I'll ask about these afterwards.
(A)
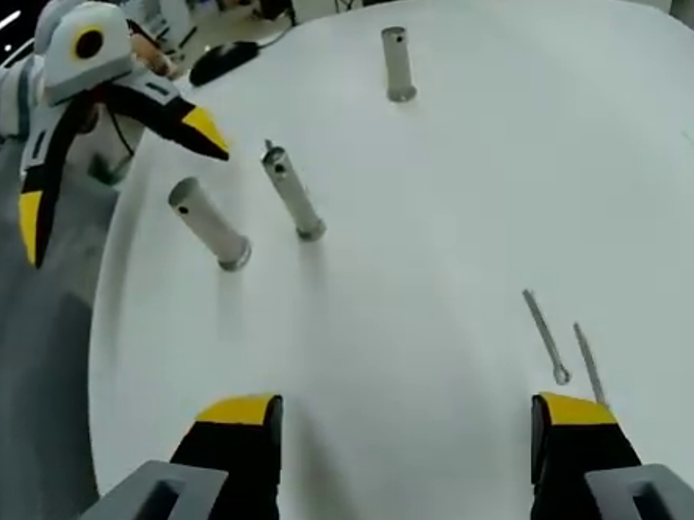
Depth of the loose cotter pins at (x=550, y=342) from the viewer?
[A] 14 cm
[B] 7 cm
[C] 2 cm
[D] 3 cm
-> A
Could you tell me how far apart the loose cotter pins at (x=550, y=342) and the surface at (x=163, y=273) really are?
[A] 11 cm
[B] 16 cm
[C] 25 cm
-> C
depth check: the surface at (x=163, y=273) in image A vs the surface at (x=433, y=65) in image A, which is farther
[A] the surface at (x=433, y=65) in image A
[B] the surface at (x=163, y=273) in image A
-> A
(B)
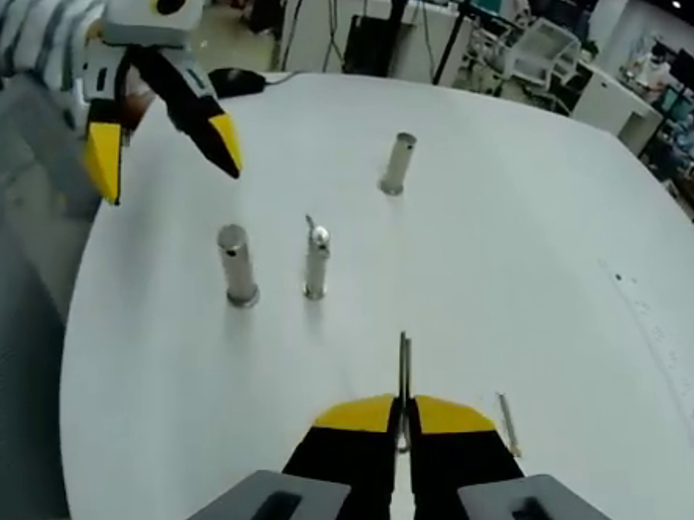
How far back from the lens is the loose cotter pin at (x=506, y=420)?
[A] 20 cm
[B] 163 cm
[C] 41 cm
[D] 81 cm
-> A
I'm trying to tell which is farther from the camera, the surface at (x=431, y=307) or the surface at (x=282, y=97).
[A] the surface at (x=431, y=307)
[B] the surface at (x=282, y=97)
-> B
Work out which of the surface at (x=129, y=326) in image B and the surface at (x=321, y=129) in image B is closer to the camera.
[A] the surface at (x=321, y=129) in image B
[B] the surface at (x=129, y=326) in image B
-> B
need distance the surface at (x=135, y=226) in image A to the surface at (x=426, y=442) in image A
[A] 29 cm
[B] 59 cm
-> A
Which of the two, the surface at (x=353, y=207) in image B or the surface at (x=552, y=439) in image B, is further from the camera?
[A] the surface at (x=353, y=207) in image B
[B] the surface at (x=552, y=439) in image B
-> A
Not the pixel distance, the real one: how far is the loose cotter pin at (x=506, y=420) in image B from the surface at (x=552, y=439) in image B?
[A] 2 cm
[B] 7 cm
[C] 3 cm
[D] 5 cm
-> D
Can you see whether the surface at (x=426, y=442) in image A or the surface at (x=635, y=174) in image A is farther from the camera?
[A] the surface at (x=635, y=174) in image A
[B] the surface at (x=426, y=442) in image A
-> A
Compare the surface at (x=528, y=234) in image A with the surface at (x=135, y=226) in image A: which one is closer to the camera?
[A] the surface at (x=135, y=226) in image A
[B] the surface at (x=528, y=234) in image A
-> B
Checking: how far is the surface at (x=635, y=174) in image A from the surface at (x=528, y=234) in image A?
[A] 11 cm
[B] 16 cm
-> A
